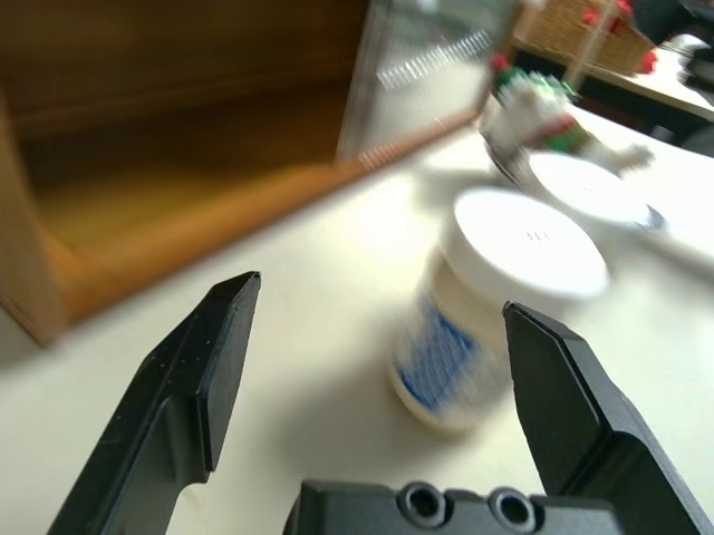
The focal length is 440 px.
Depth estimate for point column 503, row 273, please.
14.4 cm.
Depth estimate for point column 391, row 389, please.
20.6 cm.
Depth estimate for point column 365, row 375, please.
20.9 cm.
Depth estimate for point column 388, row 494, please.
6.0 cm.
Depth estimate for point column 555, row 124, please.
32.9 cm.
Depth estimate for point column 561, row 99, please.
33.2 cm.
